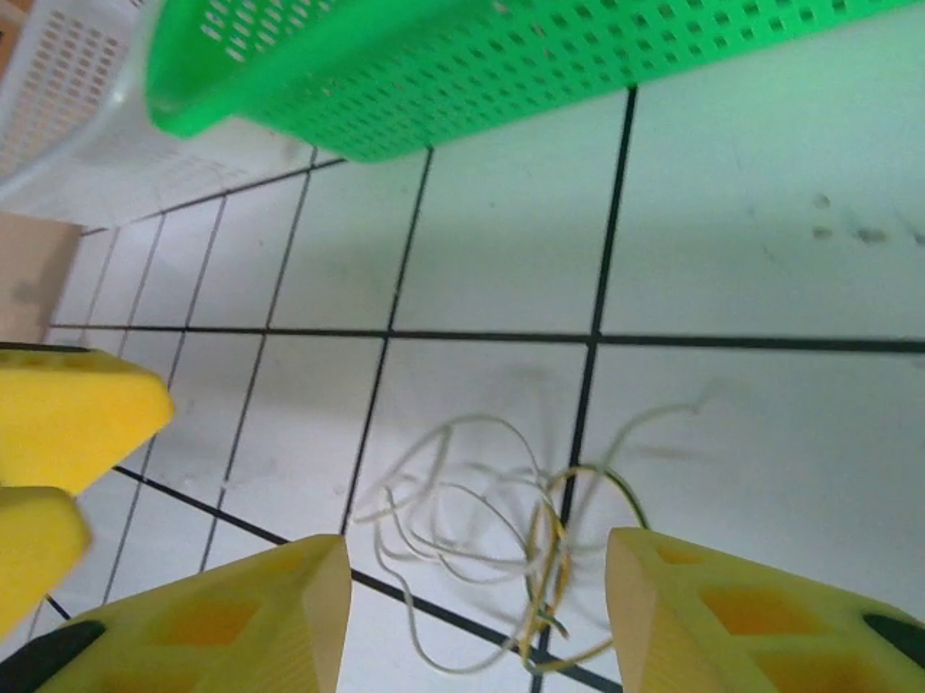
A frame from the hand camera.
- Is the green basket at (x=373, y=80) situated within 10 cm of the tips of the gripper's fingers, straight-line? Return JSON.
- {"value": false}
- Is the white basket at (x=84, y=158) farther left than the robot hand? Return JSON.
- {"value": true}
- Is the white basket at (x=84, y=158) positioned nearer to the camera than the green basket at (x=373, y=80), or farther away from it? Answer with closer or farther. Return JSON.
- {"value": "farther"}
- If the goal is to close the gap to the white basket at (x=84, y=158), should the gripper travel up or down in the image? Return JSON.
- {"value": "up"}
